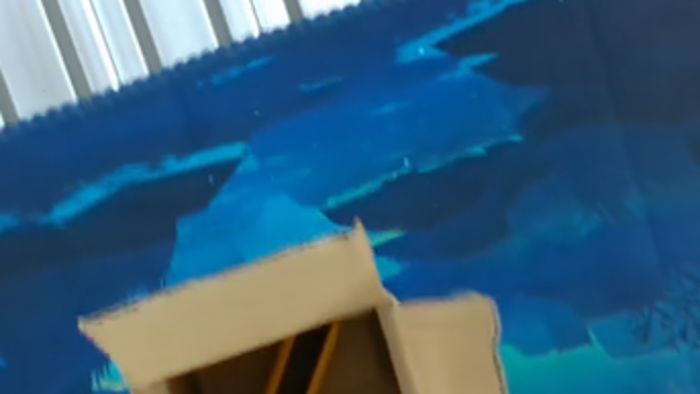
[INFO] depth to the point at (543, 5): 0.52 meters
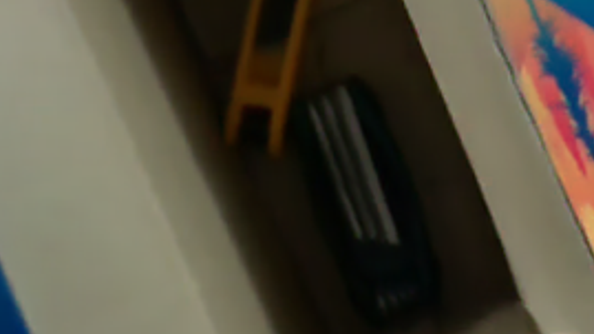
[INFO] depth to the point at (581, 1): 0.47 meters
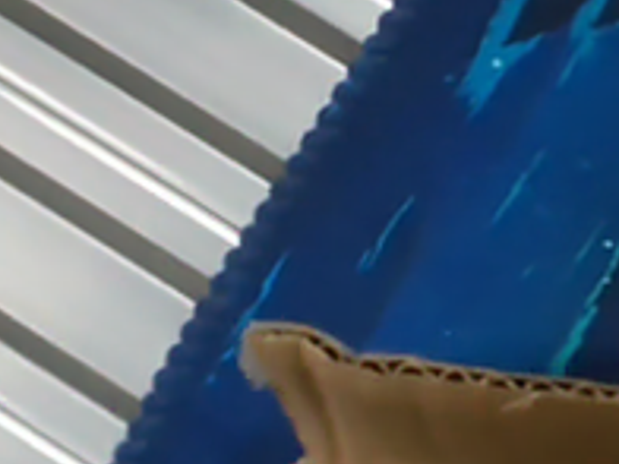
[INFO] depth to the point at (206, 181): 0.48 meters
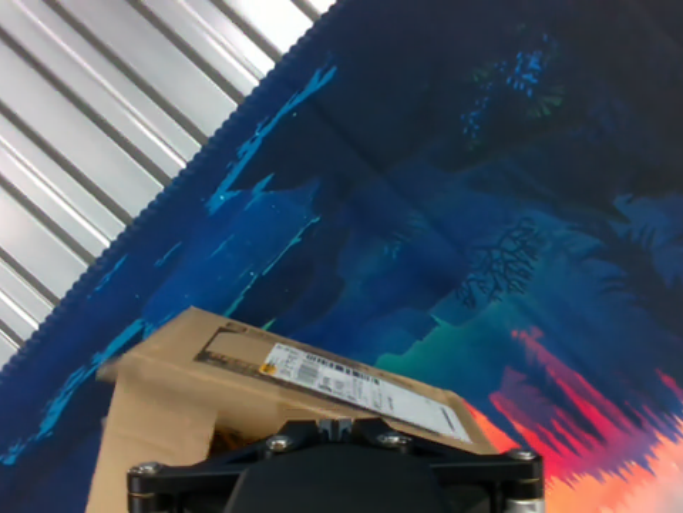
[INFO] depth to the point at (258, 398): 0.31 meters
